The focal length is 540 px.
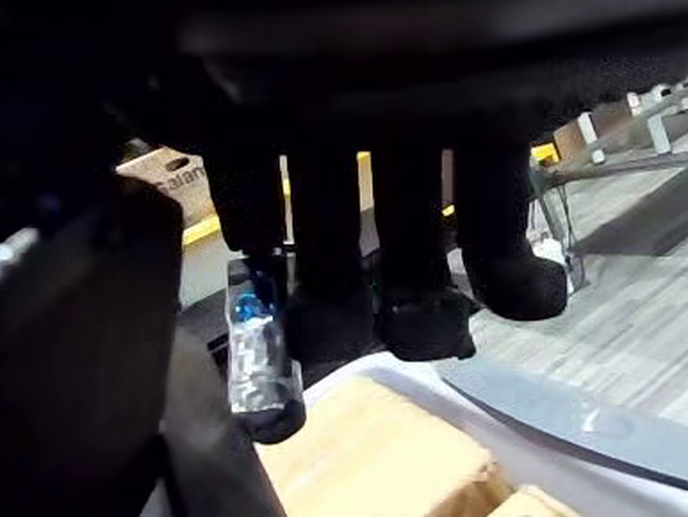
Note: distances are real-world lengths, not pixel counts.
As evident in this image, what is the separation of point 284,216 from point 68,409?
0.059 m

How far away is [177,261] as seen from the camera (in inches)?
2.72

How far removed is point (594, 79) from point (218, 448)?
0.072 m

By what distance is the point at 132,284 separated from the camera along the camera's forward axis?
0.200 feet

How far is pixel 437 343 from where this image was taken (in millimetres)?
99

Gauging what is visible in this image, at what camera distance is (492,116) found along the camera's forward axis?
69 mm

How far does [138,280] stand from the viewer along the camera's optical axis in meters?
0.062

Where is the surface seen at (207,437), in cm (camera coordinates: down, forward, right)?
(2.8, 8.1, -2.1)

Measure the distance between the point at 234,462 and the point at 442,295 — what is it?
46mm

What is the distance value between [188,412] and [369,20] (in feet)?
0.206

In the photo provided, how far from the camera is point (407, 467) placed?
277 mm

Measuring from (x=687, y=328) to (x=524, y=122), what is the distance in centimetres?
141.3

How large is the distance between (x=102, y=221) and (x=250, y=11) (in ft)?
0.086

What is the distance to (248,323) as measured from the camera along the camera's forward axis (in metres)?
0.095

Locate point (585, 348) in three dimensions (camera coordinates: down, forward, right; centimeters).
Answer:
(23.2, 136.2, 61.3)

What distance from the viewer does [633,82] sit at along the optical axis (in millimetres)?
63

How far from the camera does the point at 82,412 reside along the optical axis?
0.055 m

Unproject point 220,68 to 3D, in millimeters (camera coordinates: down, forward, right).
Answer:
(-20, 56, -13)
